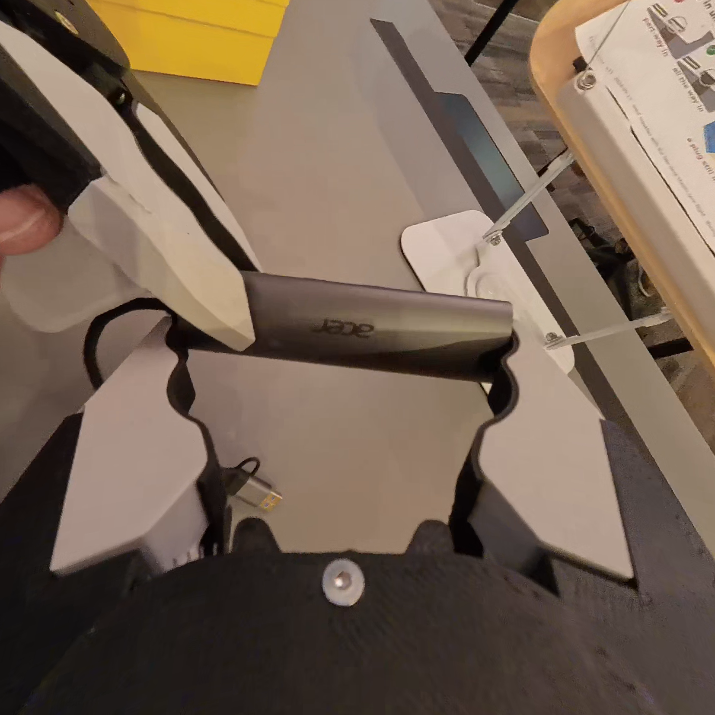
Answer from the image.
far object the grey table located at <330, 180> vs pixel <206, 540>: grey table located at <330, 180>
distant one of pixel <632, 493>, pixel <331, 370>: pixel <331, 370>
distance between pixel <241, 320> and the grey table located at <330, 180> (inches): 11.6
